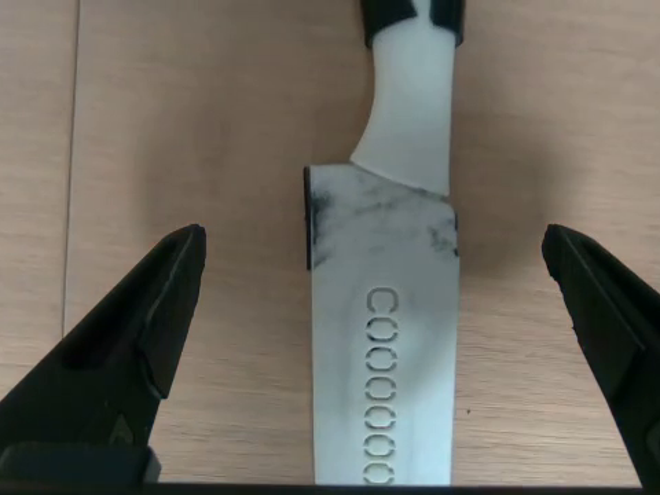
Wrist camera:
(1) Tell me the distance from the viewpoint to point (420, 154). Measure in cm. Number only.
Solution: 14.4
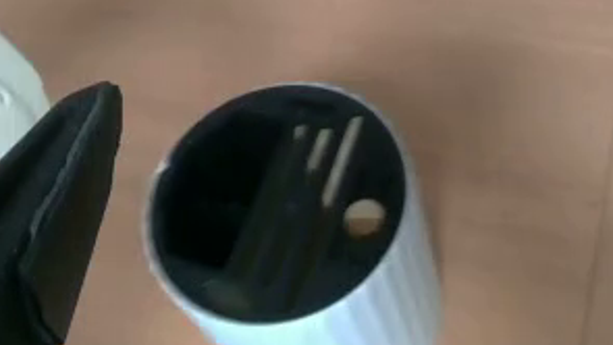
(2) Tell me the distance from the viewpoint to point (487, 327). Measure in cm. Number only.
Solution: 52.0
